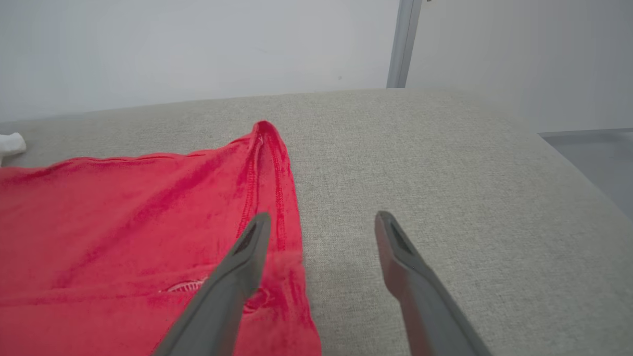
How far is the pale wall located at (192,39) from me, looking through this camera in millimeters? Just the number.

465

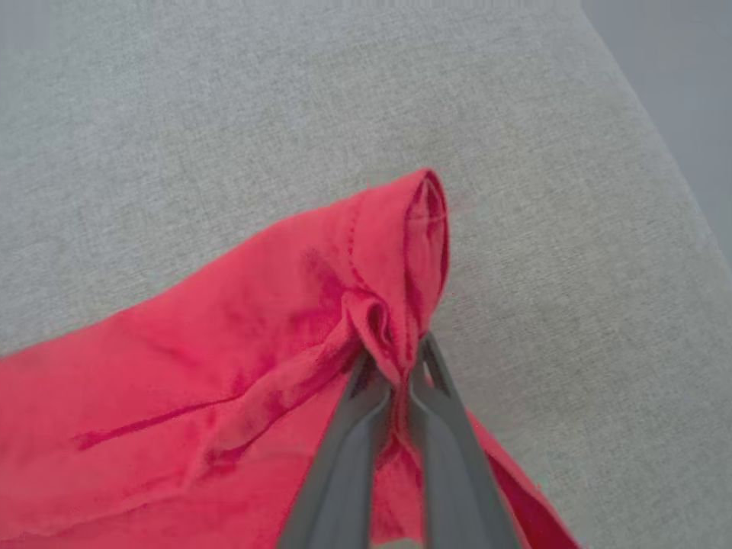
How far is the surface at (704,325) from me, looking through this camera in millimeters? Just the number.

161

